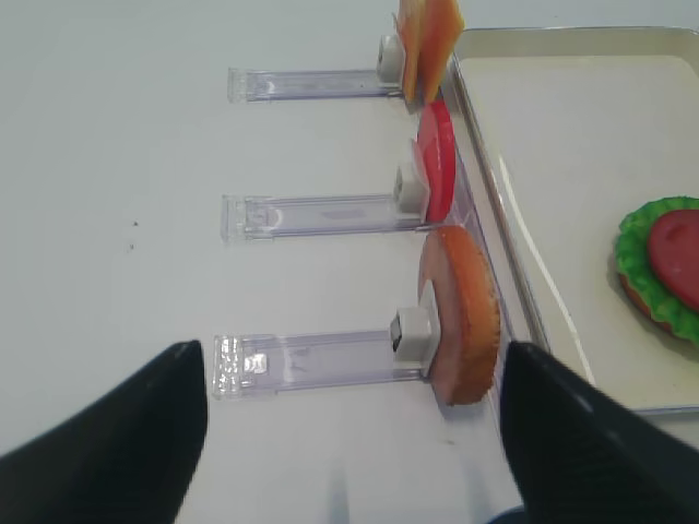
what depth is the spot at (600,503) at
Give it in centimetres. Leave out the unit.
7.7

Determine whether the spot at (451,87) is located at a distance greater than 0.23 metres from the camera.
yes

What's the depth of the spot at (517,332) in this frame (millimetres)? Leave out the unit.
347

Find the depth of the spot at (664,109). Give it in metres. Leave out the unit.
0.471

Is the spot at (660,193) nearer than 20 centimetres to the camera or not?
no

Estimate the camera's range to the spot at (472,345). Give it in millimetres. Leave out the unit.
246

